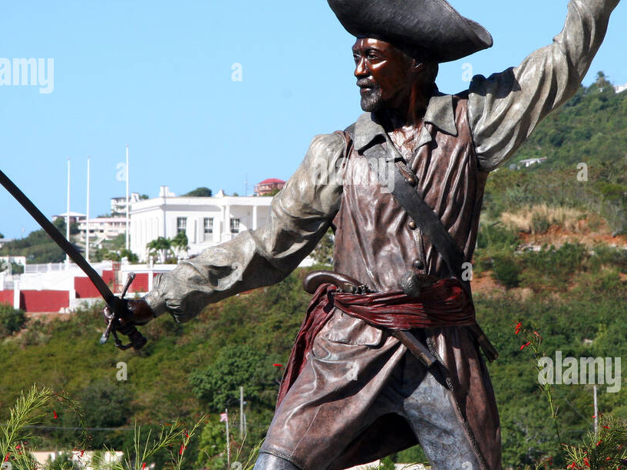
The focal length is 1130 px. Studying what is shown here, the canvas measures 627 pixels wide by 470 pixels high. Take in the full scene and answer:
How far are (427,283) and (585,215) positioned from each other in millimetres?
34689

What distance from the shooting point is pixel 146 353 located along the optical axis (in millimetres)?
30680

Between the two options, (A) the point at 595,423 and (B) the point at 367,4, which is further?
(A) the point at 595,423

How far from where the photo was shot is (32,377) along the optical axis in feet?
102

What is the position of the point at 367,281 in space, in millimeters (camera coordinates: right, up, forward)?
(176, -151, 3653)

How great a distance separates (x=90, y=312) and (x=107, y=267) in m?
3.81

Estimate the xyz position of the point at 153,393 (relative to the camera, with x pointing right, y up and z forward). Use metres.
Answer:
(-3.71, -3.68, 26.50)

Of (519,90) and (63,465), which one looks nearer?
(519,90)

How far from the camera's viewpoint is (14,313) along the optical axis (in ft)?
120

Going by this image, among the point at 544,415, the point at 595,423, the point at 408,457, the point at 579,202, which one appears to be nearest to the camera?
the point at 595,423

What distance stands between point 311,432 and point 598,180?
126ft

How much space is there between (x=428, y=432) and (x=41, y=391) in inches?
89.1

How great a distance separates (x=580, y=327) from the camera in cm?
2827

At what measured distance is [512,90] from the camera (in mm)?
3709

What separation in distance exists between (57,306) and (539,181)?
678 inches

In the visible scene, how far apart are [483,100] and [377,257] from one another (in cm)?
63

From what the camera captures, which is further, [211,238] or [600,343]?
[211,238]

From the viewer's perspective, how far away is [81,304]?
3792 centimetres

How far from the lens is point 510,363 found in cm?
2369

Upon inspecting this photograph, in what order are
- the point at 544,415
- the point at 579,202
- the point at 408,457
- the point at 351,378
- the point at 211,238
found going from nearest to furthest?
the point at 351,378 → the point at 408,457 → the point at 544,415 → the point at 579,202 → the point at 211,238

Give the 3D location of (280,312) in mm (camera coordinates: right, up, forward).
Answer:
(-894, -2106, 30936)

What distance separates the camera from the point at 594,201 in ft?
125

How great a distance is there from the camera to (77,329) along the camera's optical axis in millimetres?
35133
